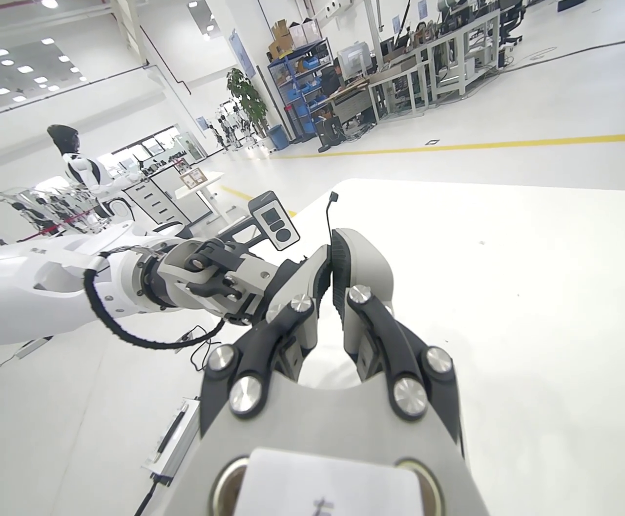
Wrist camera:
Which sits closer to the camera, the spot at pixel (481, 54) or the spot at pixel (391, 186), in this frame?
The spot at pixel (391, 186)
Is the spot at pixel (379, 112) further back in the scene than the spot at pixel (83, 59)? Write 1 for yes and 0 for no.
0
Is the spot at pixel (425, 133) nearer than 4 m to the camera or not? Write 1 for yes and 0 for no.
1
